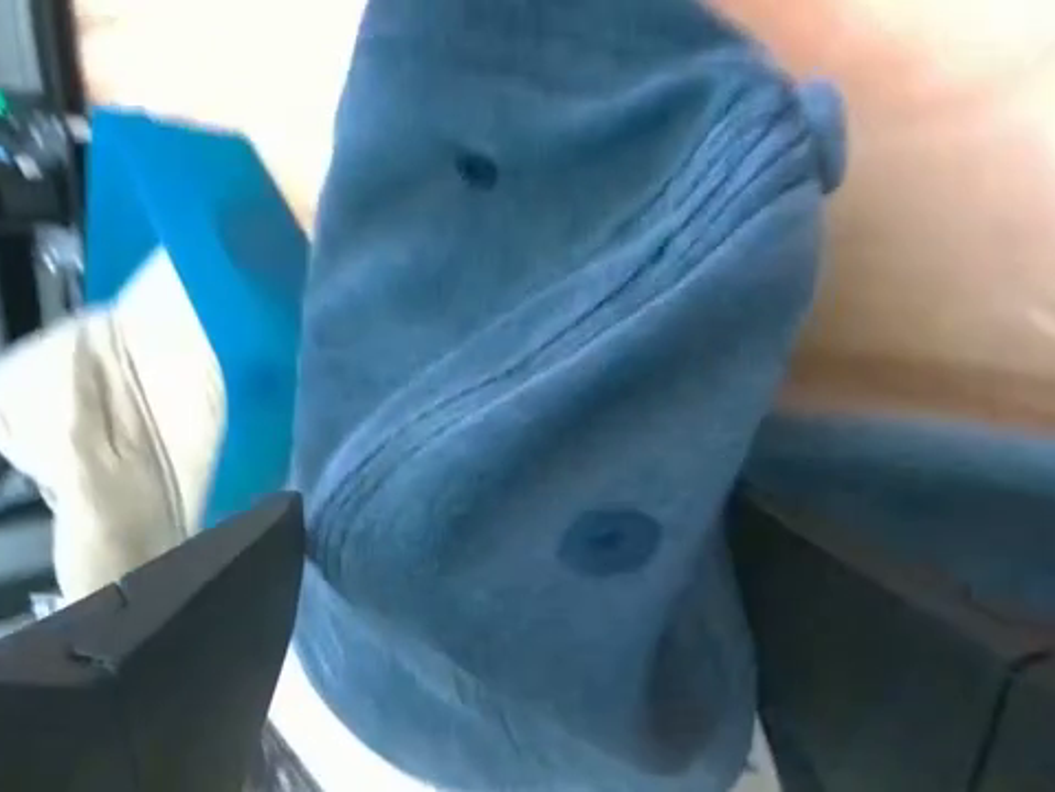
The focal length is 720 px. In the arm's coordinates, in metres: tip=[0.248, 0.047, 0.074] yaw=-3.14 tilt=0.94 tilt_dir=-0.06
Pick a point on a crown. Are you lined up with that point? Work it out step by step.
Crown: at (550, 375)
Spot straight below the gripper: (523, 524)
Gap right in the picture ≈ 0.002 m
Gap up in the picture ≈ 0.024 m
Picture right, in the arm's axes = (cos(yaw), sin(yaw)) = (cos(-3.14), sin(-3.14)) = (-1.000, -0.002)
Picture up, in the arm's axes = (-sin(yaw), cos(yaw)) = (0.002, -1.000)
Move = gap right × picture right + gap up × picture up = 0.002 × (-1.000, -0.002) + 0.024 × (0.002, -1.000) = (-0.002, -0.024) m
New position = tip + move = (0.248, 0.047) + (-0.002, -0.024) = (0.246, 0.023) m
Length of the move = √((-0.002)² + (-0.024)²) = 0.024 m
Lined up (within 0.02 m)? 0.024 ≥ 0.02, so no
